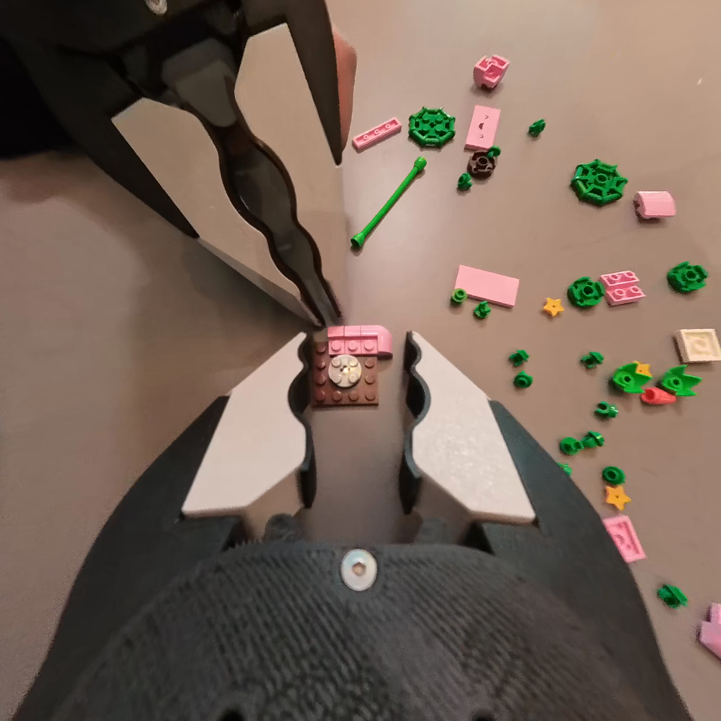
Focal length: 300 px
the point at (203, 69) z-depth: 0.109 m
the point at (486, 478) distance from lens: 0.069 m
viewer distance to the point at (199, 182): 0.109 m
the point at (243, 567) depth value: 0.050 m
est. distance the point at (243, 567) to the point at (44, 646): 0.159 m
the point at (44, 646) or the point at (34, 306) in front: The point at (44, 646)
